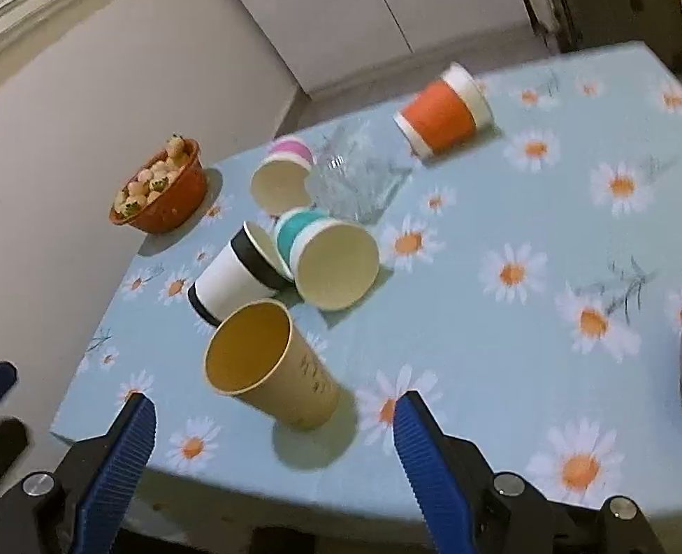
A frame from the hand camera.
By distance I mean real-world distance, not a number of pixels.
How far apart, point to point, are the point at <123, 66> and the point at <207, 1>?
0.573 m
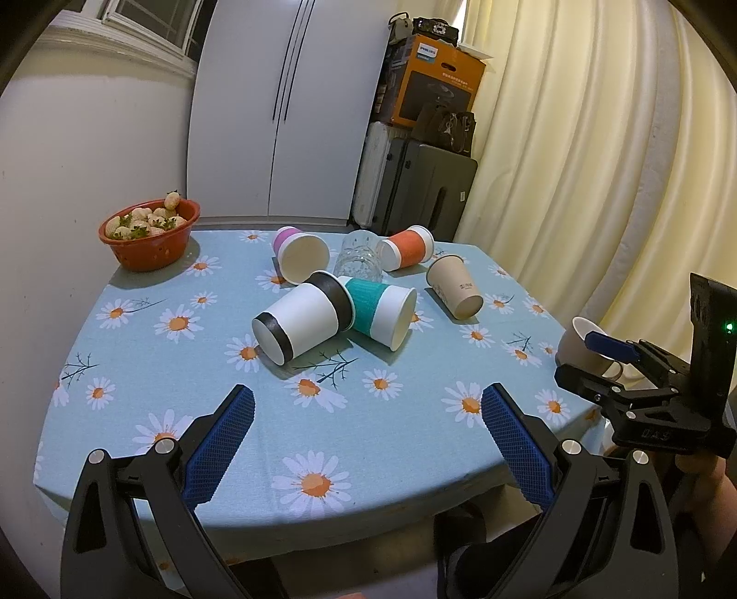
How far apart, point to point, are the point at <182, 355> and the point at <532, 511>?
0.828 m
